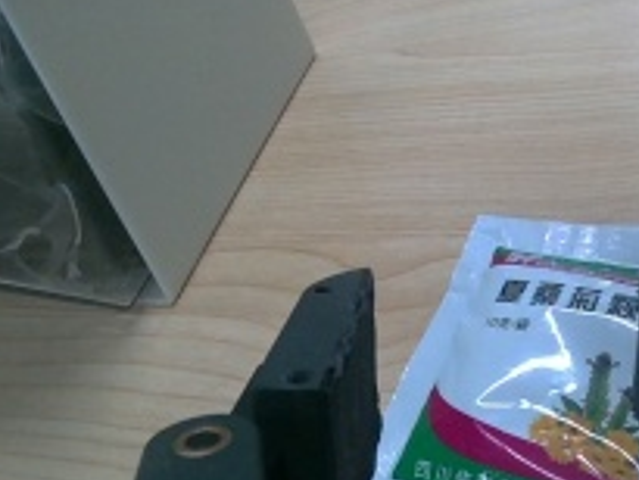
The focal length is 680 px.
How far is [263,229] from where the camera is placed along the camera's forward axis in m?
0.22

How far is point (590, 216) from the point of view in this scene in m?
0.17

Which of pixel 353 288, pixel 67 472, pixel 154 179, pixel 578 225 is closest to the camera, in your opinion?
pixel 353 288

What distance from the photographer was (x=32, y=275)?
189 millimetres

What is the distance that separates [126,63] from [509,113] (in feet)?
0.37

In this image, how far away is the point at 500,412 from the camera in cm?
13.5

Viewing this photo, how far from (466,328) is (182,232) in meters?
0.10

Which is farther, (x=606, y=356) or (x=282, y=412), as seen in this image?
(x=606, y=356)

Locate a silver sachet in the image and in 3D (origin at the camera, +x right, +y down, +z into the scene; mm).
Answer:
(571, 391), at (52, 31, 132)

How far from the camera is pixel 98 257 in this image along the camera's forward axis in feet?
0.67

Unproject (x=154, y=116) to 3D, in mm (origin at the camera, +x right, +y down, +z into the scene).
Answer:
(-45, -35, 208)

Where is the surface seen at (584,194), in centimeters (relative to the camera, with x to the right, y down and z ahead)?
(7.2, -1.3, 17.7)

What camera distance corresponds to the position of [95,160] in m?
0.19

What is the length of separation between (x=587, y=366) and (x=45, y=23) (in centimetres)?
14.9

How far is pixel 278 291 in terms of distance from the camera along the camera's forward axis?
201mm

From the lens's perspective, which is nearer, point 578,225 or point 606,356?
point 606,356

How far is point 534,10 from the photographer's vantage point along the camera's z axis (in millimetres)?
245

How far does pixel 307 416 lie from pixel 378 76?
0.665ft
